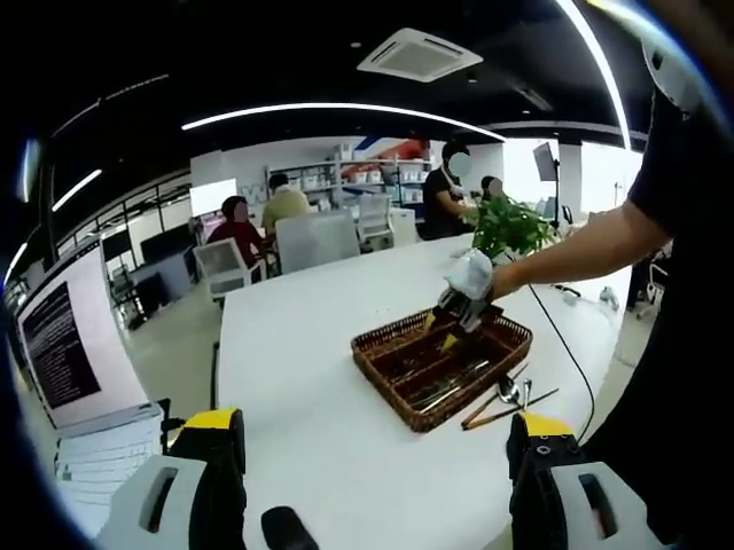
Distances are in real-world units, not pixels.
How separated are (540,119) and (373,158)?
3984mm

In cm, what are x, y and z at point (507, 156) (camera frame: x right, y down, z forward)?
(313.4, -351.1, 464.9)

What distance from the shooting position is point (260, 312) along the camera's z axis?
77.3cm

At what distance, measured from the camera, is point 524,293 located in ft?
2.475

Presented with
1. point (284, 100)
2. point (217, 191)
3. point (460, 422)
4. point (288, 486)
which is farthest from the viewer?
point (284, 100)

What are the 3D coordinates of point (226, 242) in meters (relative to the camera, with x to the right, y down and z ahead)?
(-1.275, -0.460, 1.669)

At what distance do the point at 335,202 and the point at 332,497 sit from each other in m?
5.566

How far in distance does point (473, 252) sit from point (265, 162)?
552.3 centimetres

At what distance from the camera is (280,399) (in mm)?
427

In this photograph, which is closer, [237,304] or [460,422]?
[460,422]

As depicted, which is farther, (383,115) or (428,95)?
(383,115)

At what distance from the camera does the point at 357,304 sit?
2.547 feet

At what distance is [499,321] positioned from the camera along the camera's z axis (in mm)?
562

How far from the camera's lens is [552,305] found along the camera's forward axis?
0.667 metres

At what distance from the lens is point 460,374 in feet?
1.500

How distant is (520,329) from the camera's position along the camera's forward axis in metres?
0.510

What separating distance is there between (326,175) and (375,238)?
2806mm
